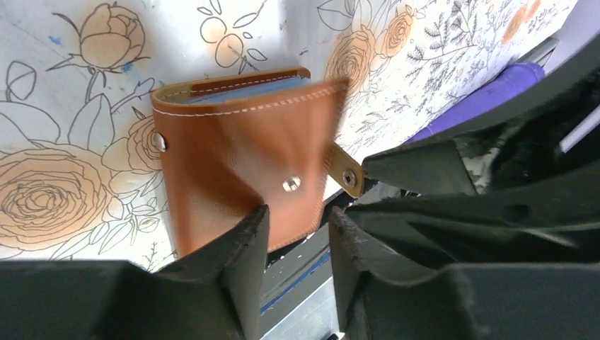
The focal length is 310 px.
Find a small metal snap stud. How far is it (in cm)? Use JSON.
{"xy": [290, 184], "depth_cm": 14.9}
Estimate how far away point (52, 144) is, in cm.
9.1
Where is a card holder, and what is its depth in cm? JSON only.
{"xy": [244, 144], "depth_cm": 11.7}
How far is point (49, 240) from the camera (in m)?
0.108
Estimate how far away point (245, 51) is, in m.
0.119
